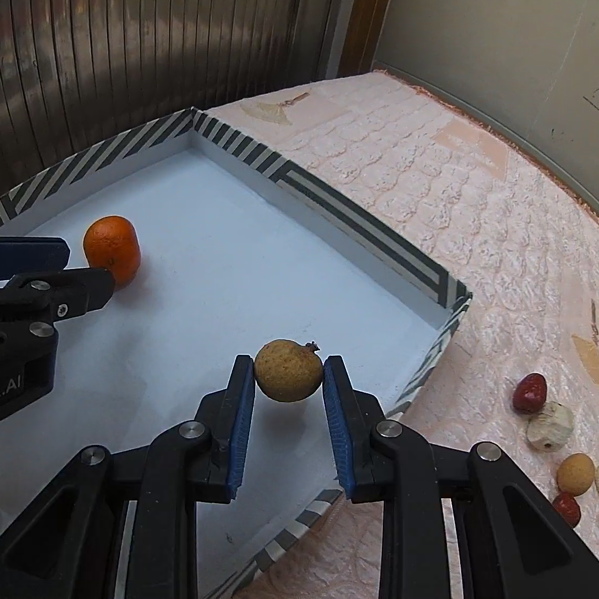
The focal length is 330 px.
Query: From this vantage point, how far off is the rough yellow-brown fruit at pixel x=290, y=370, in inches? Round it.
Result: The rough yellow-brown fruit at pixel x=290, y=370 sits about 4 in away.
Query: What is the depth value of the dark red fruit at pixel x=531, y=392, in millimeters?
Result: I'd estimate 139 mm.
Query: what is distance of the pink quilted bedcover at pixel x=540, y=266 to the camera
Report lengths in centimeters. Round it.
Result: 23 cm.
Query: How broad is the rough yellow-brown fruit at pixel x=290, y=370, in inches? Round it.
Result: Close to 1 in.
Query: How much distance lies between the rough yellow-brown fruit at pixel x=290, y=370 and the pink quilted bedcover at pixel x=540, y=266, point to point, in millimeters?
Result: Roughly 261 mm in a straight line.
